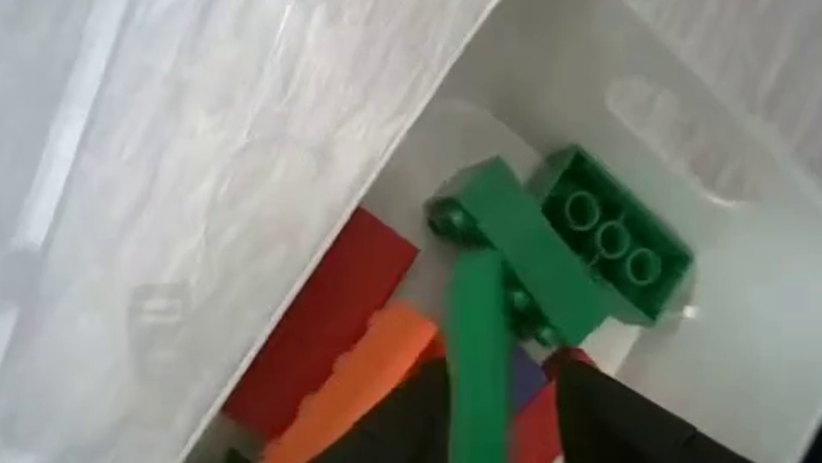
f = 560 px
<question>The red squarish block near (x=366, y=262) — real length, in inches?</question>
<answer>3.0 in</answer>
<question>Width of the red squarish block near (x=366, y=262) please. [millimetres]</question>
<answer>22 mm</answer>
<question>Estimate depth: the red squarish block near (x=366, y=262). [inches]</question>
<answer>6.9 in</answer>
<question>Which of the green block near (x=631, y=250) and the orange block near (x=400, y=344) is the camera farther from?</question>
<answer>the green block</answer>
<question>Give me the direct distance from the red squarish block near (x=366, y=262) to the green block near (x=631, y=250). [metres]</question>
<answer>0.099 m</answer>
